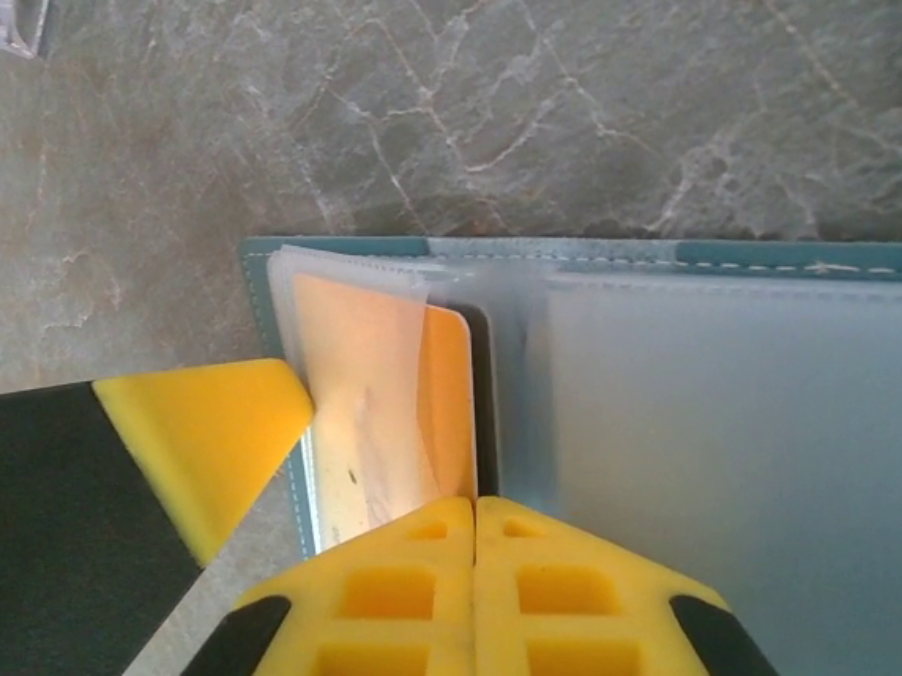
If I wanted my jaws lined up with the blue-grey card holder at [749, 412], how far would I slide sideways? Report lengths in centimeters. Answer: 3.1 to the right
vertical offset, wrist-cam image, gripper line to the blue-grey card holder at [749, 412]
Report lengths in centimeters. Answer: 2.9 up
